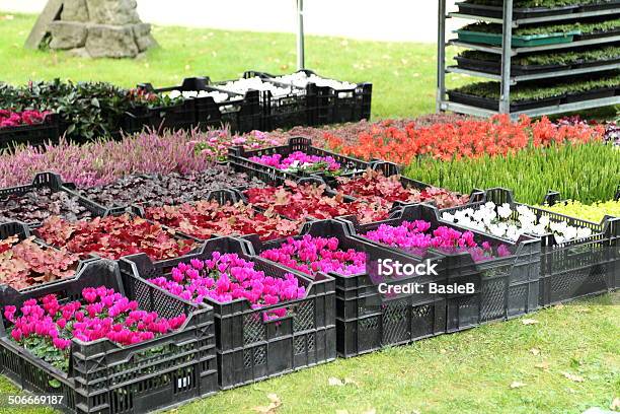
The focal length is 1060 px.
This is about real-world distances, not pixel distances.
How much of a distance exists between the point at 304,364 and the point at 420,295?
83 cm

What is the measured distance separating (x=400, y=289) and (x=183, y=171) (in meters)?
3.60

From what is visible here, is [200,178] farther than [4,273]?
Yes

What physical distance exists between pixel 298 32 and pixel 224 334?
29.2ft

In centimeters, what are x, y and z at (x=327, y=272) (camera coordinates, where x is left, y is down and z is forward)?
(-10, 38, 611)

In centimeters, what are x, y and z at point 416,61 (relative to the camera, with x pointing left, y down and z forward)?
(-185, -251, 1828)

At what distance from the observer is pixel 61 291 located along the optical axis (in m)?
6.19

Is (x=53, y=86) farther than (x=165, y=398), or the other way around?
(x=53, y=86)

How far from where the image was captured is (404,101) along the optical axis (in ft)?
47.7

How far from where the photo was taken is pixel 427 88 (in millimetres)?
15664

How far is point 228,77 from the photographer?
16.8 meters

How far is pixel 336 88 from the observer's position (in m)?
12.4

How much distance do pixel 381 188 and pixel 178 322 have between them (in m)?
3.05

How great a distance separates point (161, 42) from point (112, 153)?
1085 centimetres

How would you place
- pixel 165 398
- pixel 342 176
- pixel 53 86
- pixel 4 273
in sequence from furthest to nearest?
pixel 53 86 → pixel 342 176 → pixel 4 273 → pixel 165 398

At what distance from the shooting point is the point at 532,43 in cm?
1219

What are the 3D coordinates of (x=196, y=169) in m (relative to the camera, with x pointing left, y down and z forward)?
(0.99, -0.32, 9.16)

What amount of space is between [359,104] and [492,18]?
5.99ft

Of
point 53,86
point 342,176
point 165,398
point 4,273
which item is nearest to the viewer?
point 165,398

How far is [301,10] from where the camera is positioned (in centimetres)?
1382

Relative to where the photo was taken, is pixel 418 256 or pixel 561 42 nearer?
pixel 418 256

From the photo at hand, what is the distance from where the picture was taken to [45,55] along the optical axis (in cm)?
1764

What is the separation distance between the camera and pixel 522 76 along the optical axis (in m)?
12.2
